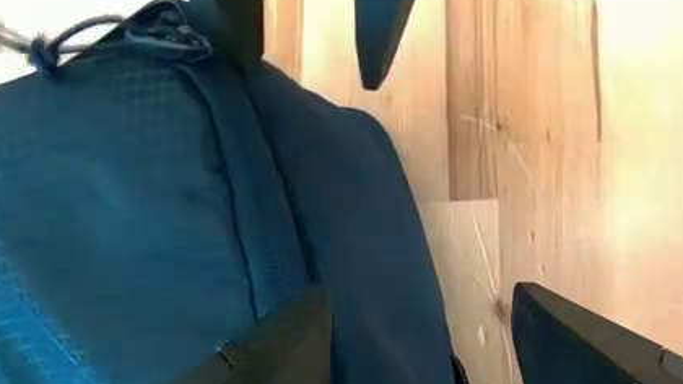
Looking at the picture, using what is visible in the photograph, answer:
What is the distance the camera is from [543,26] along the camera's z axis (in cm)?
20.0

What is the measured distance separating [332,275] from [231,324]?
2.7cm

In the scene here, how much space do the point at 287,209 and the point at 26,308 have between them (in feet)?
0.243

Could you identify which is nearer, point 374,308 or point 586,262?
point 374,308

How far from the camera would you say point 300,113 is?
15.3 centimetres

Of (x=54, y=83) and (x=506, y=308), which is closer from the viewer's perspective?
(x=54, y=83)

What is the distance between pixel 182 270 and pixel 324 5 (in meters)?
0.159

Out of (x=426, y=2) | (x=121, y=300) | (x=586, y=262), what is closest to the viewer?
(x=121, y=300)

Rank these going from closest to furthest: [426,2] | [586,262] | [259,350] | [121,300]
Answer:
[259,350], [121,300], [586,262], [426,2]

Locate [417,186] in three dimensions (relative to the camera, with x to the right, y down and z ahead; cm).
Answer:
(3.1, -0.2, 21.3)

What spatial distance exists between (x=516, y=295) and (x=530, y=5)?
0.471 ft

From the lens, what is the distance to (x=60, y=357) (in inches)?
5.44

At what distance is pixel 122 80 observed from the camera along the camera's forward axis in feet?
0.473

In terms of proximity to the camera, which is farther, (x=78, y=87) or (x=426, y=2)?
(x=426, y=2)

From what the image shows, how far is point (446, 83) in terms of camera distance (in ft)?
0.704

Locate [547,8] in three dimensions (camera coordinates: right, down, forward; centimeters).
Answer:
(7.9, -7.0, 20.1)

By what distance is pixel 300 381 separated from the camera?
0.077 meters

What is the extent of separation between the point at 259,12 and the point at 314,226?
0.061 metres

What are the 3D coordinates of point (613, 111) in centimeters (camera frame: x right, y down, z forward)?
(9.8, -2.9, 18.4)

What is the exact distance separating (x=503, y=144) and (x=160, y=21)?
0.126 meters

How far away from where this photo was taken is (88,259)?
14.0 cm

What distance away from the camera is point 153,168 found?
5.43 inches

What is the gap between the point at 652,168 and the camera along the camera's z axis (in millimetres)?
175
